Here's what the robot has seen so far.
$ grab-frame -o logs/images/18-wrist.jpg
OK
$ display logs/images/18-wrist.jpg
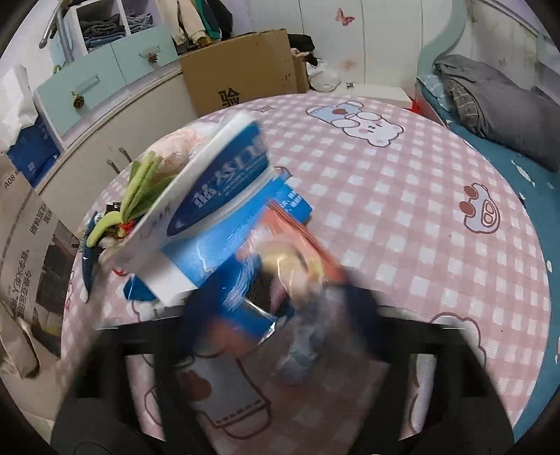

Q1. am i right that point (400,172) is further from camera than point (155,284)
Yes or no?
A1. Yes

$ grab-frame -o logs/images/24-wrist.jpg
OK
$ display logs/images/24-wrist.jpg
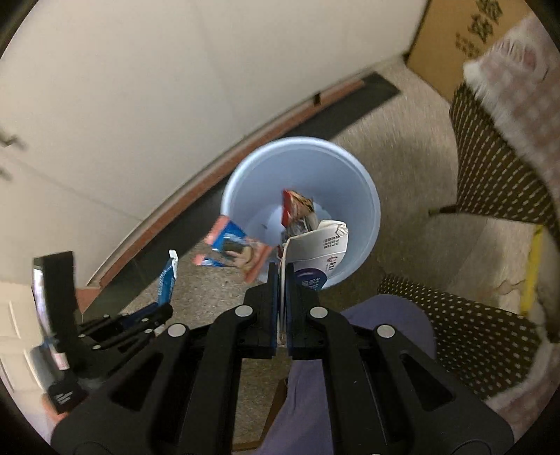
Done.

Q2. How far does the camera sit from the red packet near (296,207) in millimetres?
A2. ~479 mm

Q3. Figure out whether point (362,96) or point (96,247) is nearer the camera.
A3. Point (96,247)

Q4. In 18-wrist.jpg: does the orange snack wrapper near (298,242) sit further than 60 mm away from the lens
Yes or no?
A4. Yes

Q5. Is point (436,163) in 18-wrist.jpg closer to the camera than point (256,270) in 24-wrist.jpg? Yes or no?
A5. Yes

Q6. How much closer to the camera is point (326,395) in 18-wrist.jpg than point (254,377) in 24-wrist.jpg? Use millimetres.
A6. 396 mm

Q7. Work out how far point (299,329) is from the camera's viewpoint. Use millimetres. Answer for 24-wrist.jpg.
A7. ~72 mm

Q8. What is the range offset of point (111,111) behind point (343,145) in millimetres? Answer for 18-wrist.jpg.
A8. ~327 mm

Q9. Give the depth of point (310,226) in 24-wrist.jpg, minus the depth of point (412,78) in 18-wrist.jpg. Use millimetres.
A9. -593 mm

